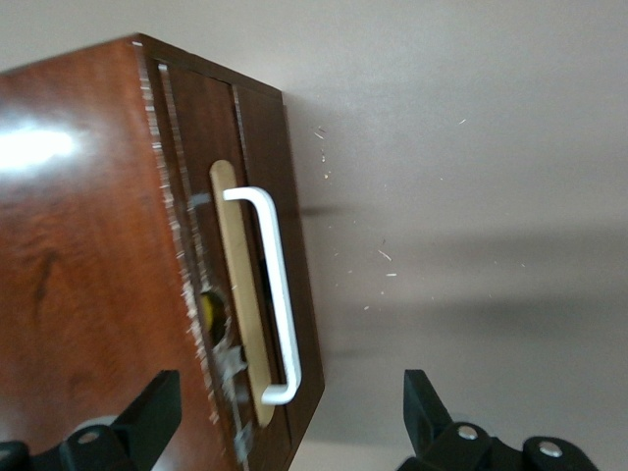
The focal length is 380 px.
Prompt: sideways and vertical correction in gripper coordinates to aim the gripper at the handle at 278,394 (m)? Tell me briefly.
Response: You'd move 0.019 meters left and 0.062 meters down.

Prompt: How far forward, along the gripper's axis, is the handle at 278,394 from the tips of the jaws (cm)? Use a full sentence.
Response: In the pointing direction, the distance still to close between the jaws and the handle at 278,394 is 11.0 centimeters.

